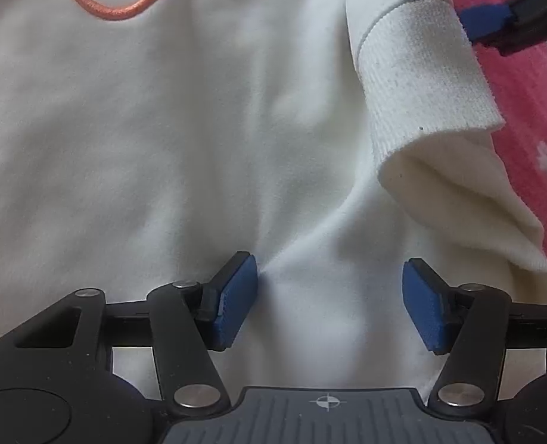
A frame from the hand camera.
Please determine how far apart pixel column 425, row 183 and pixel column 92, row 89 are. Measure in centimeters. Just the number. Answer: 12.5
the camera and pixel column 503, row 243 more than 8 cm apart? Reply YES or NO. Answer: YES
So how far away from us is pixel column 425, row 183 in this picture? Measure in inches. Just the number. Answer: 6.0
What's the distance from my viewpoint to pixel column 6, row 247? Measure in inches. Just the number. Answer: 4.9
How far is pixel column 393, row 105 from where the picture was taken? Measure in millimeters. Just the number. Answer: 144
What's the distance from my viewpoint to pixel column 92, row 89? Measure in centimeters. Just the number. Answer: 14.8
